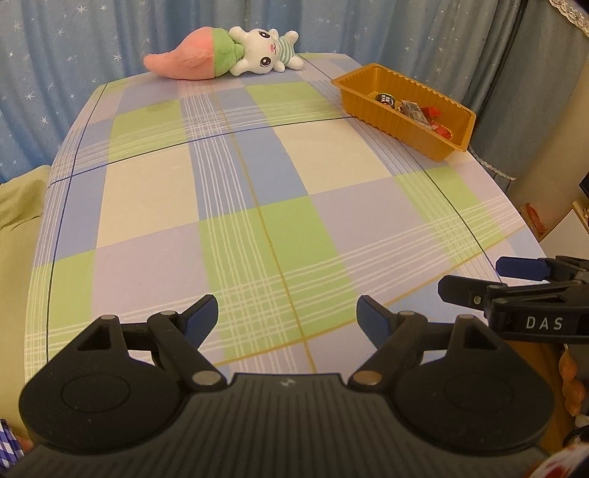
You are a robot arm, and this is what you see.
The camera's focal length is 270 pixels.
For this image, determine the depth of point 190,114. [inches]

18.6 in, roughly.

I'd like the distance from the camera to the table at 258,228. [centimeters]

The camera is 33.0 cm from the table at 258,228.

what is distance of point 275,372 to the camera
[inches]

The depth is 9.2 in.

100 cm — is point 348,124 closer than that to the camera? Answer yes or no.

yes

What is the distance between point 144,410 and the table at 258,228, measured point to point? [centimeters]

Best guess: 28.9 cm.

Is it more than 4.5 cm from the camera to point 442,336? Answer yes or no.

yes

